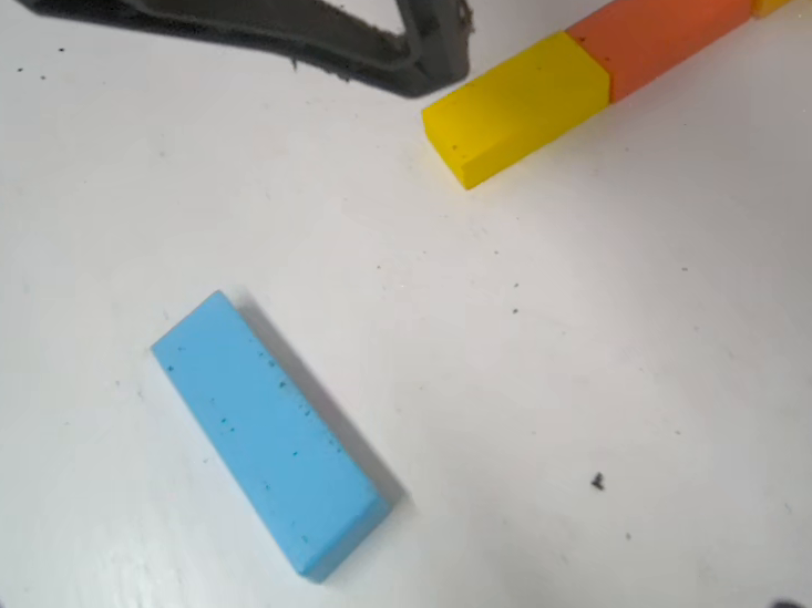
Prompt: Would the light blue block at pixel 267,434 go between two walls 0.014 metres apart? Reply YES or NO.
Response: NO

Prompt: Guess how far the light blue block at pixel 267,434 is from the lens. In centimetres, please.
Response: It's roughly 21.6 centimetres from the lens.

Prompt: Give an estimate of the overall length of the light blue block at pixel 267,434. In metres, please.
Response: Estimated 0.086 metres.

